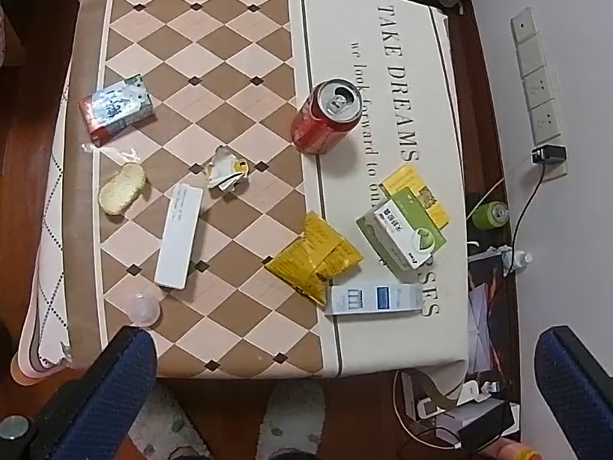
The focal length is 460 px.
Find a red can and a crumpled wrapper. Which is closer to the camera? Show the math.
Red can: at (329, 117), depth ≈ 50.5 cm
Crumpled wrapper: at (228, 170), depth ≈ 55.9 cm
Comparison: 50.5 < 55.9
Closer to the camera: red can
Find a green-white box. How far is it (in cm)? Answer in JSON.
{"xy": [400, 237], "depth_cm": 54.8}
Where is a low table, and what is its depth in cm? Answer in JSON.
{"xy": [205, 24], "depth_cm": 59.7}
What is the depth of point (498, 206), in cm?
111.9
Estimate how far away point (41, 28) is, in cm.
91.3
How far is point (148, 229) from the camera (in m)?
0.519
